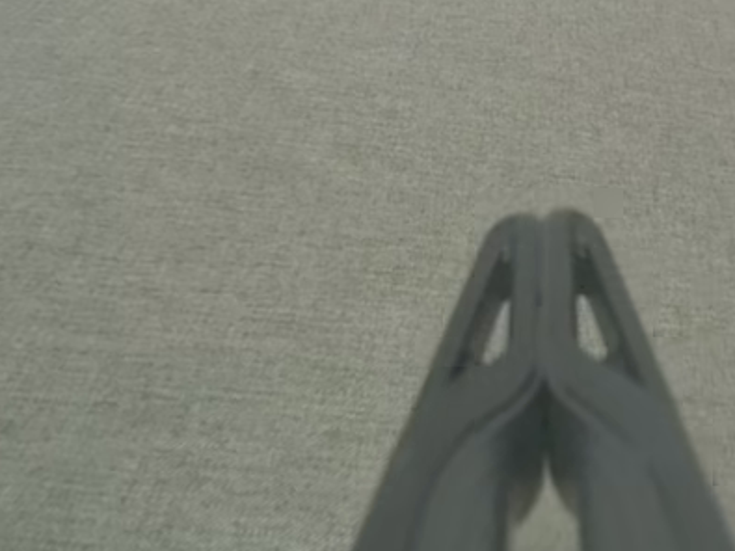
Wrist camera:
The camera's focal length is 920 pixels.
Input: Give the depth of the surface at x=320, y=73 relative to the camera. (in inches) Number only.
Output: 11.9
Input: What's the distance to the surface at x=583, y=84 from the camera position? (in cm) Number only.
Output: 30.0
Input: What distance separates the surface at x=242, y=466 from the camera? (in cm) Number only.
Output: 20.4
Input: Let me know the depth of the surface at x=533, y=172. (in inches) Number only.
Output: 10.4
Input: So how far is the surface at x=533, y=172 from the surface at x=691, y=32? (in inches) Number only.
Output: 4.6
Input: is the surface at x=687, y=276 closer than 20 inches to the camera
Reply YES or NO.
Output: YES
